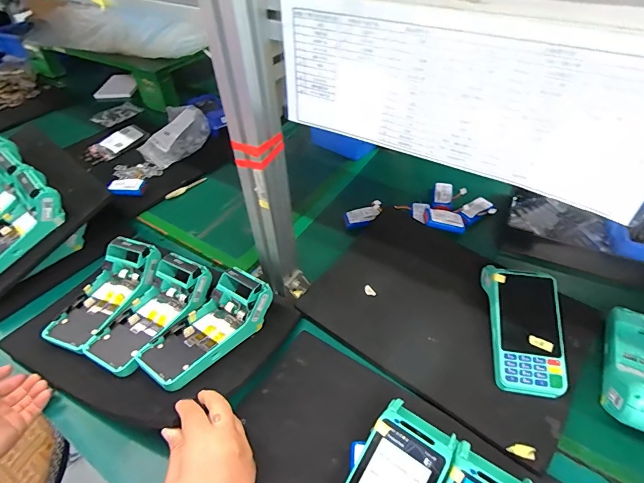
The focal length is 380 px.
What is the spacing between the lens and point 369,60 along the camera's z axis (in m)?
0.306

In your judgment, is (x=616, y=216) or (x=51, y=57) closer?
(x=616, y=216)

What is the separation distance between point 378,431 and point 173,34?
1.166 m

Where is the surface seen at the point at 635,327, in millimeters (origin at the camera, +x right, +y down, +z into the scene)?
(398, 109, 478)

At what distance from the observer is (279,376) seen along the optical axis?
1.578 ft

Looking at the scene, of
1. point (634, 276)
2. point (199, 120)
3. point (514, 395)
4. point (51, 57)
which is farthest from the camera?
point (51, 57)

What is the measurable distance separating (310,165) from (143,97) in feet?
1.792

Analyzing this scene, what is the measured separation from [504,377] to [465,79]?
341mm

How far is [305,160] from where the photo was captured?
927 millimetres

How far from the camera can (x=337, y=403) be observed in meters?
0.443

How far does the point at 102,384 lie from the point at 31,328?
17.7 centimetres

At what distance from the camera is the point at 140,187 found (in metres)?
0.750

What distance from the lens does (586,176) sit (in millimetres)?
262

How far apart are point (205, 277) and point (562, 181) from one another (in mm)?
445

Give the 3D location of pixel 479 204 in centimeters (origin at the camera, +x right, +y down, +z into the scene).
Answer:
(28.0, -6.6, 67.0)

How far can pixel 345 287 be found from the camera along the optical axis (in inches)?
21.79

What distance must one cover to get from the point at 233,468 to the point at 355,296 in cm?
28.1

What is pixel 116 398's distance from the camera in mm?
436

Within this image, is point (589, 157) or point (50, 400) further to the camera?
point (50, 400)

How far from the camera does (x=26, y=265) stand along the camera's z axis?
1.974 feet

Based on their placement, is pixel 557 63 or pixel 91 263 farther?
pixel 91 263

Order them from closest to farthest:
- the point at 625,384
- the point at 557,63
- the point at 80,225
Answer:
the point at 557,63 → the point at 625,384 → the point at 80,225

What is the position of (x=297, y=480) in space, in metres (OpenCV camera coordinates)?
(-0.027, 0.258, 0.405)
